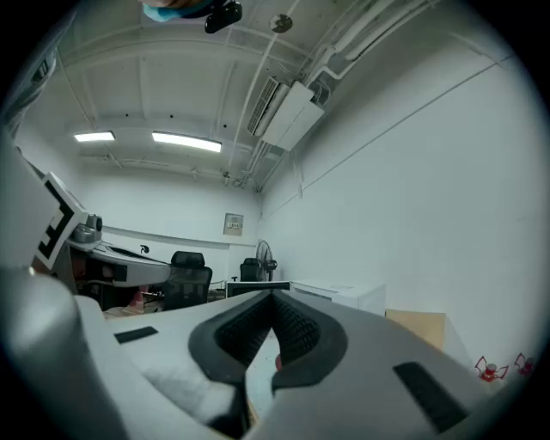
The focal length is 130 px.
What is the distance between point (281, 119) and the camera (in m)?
1.423

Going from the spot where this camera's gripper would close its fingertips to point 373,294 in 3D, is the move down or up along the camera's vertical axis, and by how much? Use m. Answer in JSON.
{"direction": "down", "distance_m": 0.217}

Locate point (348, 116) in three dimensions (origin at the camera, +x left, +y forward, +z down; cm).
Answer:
(-86.7, 115.2, -127.5)

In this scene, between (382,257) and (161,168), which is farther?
(161,168)

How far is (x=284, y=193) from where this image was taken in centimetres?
231.8

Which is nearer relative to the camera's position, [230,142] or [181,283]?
[181,283]

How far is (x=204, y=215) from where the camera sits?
2808 millimetres

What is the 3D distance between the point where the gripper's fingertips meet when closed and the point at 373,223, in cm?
111.6

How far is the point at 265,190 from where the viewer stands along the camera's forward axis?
3.245 m

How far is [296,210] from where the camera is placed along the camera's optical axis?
1.883 metres

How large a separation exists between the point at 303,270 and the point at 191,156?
10.623 ft

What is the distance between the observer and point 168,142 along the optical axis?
1523 millimetres

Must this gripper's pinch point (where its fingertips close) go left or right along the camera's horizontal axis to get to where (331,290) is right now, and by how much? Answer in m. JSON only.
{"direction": "right", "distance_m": 0.231}

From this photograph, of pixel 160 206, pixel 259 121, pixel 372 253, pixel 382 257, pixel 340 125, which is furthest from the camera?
pixel 160 206

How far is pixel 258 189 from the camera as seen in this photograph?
3.363 meters

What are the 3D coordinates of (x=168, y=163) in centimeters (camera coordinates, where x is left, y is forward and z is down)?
(241.7, 231.8, -138.1)

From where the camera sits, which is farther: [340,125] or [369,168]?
[340,125]

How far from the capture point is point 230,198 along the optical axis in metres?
3.125

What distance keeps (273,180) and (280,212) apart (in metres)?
0.951

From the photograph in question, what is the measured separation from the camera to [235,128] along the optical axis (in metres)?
1.941

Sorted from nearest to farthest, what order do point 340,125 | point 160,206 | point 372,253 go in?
point 372,253
point 340,125
point 160,206

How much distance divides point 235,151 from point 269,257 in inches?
85.43

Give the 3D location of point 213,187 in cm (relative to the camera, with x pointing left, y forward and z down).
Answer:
(153.3, 300.3, -91.1)

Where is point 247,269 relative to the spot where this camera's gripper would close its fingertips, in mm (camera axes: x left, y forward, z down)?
(605, 2622, 937)

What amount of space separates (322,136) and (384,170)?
111.1 cm

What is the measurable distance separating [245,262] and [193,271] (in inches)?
69.39

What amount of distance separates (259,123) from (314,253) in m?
1.861
